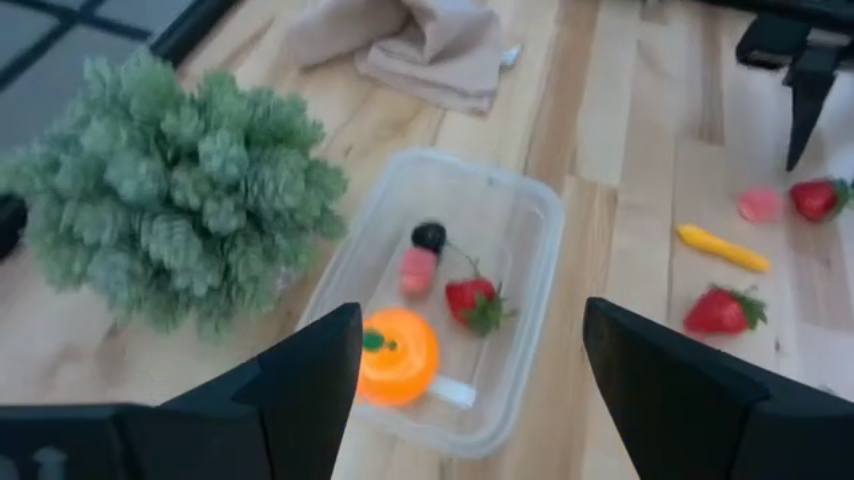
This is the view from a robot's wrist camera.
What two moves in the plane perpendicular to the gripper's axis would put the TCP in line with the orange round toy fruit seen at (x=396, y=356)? To line the gripper up with the orange round toy fruit seen at (x=396, y=356) in its own frame, it should move 1.1 in to the left and 3.2 in down.
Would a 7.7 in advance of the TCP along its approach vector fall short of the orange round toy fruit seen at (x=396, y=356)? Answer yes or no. no
